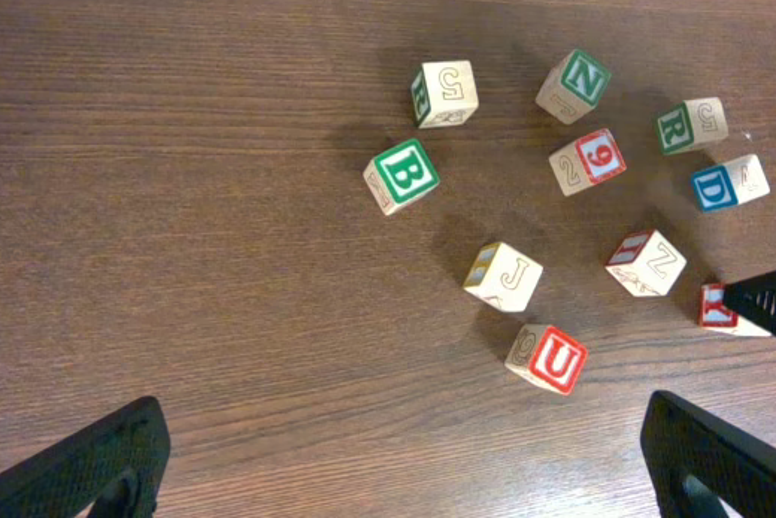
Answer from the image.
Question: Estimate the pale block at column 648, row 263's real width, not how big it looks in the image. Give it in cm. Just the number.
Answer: 4.2

